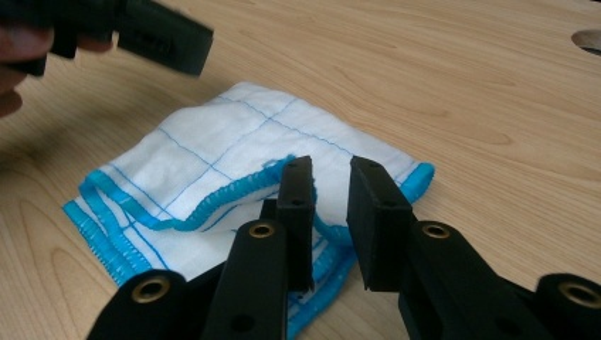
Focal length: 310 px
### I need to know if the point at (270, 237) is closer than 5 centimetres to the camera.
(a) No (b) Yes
(a) No

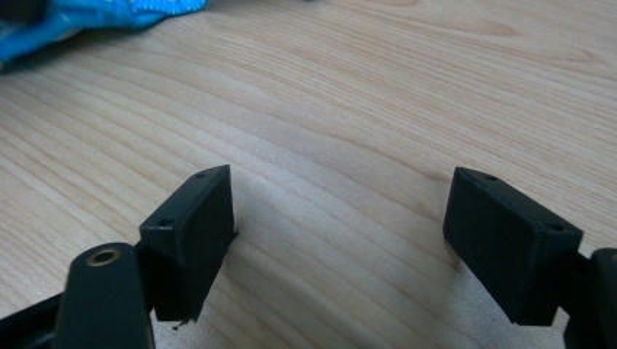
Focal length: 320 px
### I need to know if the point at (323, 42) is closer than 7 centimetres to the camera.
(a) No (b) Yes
(a) No

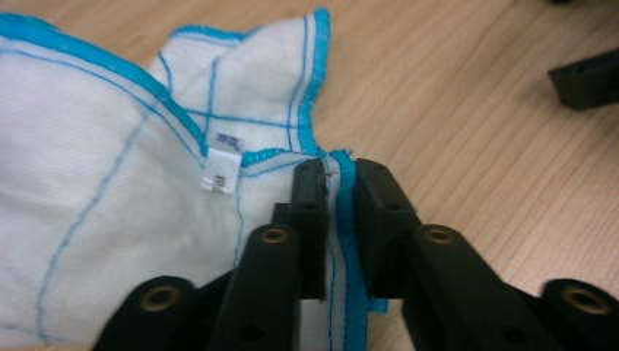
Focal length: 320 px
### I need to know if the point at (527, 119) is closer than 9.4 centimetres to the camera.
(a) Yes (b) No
(b) No

